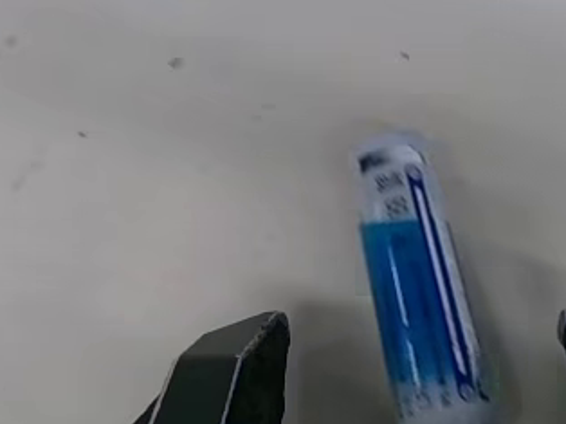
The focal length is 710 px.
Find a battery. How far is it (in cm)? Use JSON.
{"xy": [422, 296], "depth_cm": 10.6}
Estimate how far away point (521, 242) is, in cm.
11.2
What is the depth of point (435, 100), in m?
0.125
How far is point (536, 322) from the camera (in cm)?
10.7
